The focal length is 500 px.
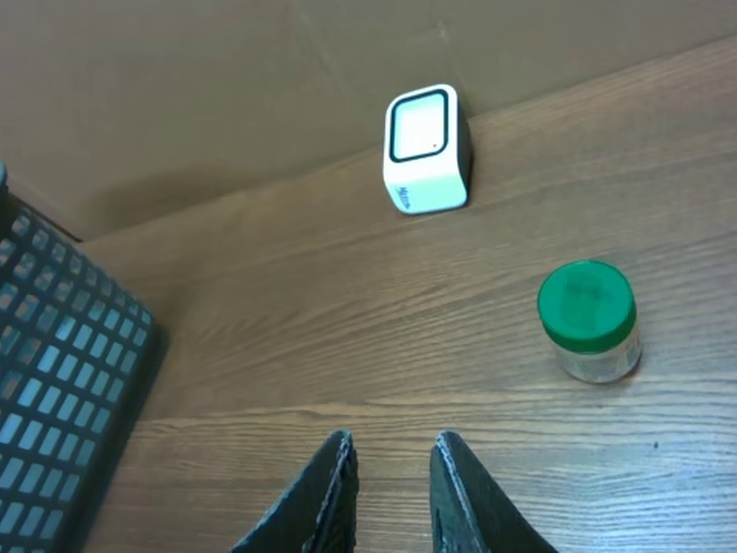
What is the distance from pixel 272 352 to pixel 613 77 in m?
0.510

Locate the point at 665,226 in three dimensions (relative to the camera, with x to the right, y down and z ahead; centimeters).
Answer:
(26.8, -4.5, 43.5)

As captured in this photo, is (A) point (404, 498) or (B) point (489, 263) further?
(B) point (489, 263)

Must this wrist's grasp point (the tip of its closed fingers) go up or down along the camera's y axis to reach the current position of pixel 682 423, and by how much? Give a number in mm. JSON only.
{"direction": "down", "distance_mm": 72}

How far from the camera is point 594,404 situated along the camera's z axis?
38.5 centimetres

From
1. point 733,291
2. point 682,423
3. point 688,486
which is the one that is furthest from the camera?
point 733,291

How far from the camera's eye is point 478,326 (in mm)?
473

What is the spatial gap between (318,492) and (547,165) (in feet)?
1.760

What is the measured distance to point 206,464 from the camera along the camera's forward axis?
0.543 metres

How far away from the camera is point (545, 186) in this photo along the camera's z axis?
0.526m

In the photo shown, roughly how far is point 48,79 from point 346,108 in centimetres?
42.0

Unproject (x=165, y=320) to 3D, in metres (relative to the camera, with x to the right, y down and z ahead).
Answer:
(-0.289, 0.062, 0.722)

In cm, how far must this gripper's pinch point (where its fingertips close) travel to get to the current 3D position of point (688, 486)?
33.4

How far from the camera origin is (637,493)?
340mm

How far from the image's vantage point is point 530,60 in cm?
57.5

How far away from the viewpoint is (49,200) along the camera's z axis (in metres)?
0.941

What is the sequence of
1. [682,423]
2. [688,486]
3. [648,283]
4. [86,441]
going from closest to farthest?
[688,486], [682,423], [648,283], [86,441]

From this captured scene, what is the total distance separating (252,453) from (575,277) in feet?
1.197

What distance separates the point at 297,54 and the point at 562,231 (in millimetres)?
386

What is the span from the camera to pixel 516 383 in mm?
426

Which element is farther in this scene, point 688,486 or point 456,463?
point 688,486

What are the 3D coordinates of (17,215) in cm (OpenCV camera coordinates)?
(-35.4, -6.1, 51.6)

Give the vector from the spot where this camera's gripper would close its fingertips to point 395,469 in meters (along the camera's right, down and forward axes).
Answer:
(0.020, 0.135, 0.343)

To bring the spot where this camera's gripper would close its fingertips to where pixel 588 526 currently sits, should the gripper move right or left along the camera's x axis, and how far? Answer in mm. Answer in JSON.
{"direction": "right", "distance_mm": 152}

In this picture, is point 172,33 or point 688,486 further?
point 172,33

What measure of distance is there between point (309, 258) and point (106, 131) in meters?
0.401

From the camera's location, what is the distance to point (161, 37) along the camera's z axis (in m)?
0.626
